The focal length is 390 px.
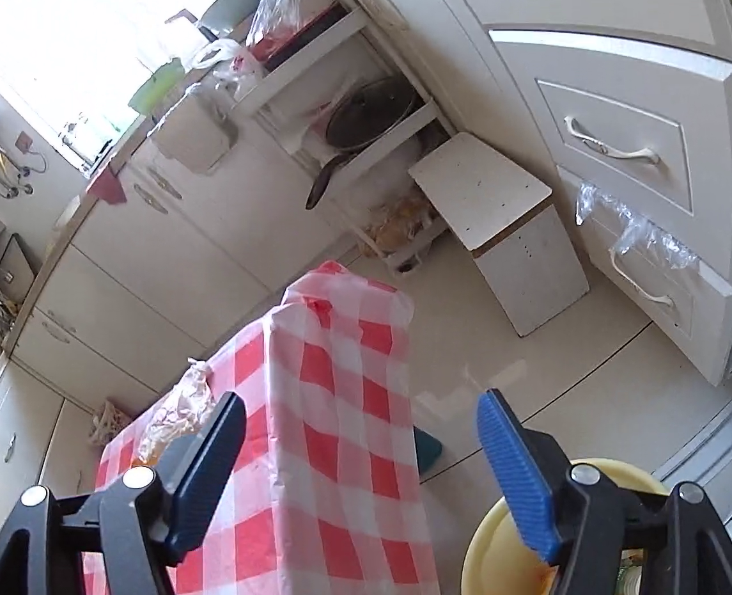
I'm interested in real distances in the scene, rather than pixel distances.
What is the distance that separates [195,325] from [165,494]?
1381 millimetres

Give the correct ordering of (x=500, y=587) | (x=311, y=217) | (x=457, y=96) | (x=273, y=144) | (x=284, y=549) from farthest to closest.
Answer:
1. (x=311, y=217)
2. (x=273, y=144)
3. (x=457, y=96)
4. (x=500, y=587)
5. (x=284, y=549)

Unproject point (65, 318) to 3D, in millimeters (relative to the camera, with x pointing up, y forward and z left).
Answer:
(-77, 1168, 1134)

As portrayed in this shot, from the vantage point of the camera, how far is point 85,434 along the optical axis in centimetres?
133.1

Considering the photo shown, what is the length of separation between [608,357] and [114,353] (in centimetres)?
158.5

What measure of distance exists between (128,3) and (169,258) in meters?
1.144

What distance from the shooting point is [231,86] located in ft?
2.563

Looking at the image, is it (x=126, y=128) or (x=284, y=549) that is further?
(x=126, y=128)

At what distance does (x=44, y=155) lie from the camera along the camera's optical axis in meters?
1.244

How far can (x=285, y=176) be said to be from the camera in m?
1.086

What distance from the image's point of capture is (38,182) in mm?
1295

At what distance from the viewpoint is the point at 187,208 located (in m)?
1.073

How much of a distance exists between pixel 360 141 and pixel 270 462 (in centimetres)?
76.8

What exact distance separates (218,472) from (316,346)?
15.67 inches

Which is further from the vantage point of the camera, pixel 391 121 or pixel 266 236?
pixel 266 236

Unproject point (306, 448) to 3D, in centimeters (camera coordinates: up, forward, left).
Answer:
(-14.6, 35.7, 5.7)

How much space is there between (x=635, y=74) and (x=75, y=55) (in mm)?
1927

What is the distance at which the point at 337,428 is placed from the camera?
42.7cm

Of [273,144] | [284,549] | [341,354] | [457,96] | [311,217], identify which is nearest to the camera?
[284,549]

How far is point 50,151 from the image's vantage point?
125.1cm

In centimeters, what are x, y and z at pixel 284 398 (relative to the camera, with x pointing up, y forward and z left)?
(-10.1, 38.1, 8.1)

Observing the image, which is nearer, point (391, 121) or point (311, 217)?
point (391, 121)

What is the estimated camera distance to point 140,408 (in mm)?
1491
